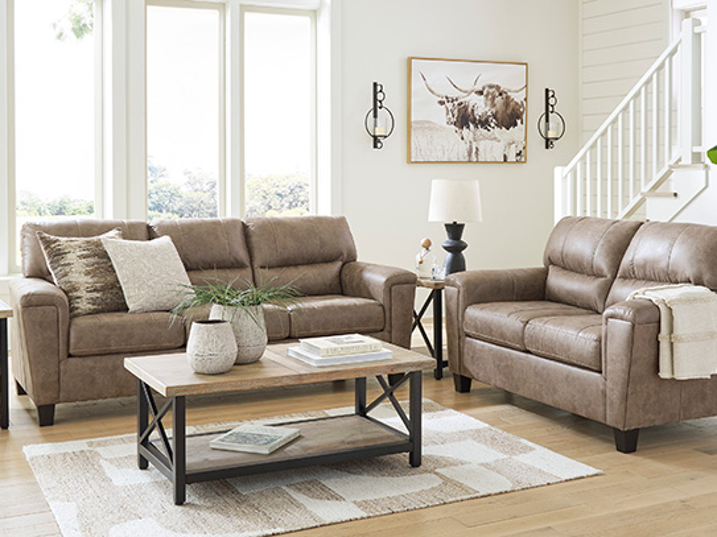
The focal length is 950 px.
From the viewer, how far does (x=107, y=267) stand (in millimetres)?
4835

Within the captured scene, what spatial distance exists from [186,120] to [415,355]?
3.97 metres

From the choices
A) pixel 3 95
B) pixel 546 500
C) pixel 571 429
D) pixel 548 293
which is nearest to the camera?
pixel 546 500

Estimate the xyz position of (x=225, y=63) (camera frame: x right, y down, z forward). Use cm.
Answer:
(-101, -155, 722)

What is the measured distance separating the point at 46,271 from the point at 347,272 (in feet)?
5.56

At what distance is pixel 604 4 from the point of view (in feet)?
26.3

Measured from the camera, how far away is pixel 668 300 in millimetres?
3911

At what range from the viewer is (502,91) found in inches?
316

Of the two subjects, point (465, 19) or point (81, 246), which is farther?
point (465, 19)

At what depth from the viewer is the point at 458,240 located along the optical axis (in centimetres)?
575

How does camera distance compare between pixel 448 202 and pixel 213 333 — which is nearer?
pixel 213 333

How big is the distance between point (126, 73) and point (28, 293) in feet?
8.97

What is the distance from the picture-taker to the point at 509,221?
323 inches

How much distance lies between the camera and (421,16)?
7689 mm

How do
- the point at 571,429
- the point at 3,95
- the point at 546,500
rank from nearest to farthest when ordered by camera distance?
the point at 546,500 < the point at 571,429 < the point at 3,95

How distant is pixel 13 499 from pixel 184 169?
13.3 ft

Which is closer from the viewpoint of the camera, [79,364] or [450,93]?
[79,364]

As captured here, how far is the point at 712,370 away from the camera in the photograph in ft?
13.1

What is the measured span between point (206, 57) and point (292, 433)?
4210mm

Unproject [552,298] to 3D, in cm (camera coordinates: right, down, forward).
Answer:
(107, 17, 520)

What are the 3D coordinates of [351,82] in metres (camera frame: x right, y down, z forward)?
(-0.05, -1.46, 7.45)

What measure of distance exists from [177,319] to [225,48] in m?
3.15

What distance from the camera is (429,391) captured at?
5.16 m
